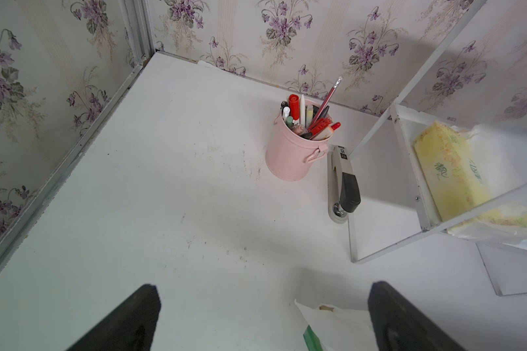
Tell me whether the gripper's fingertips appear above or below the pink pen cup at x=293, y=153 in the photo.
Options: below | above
below
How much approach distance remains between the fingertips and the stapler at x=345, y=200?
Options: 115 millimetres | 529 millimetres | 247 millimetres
247 millimetres
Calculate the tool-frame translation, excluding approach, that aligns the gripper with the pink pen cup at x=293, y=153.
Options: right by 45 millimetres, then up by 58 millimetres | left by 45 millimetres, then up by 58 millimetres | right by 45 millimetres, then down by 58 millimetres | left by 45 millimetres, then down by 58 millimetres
right by 45 millimetres, then down by 58 millimetres
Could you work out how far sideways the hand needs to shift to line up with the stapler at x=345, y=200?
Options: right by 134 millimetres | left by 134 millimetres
right by 134 millimetres
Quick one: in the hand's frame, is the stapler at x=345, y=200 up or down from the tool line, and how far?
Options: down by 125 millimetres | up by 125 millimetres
down by 125 millimetres
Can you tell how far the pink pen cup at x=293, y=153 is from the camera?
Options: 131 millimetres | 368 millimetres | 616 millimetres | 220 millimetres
368 millimetres
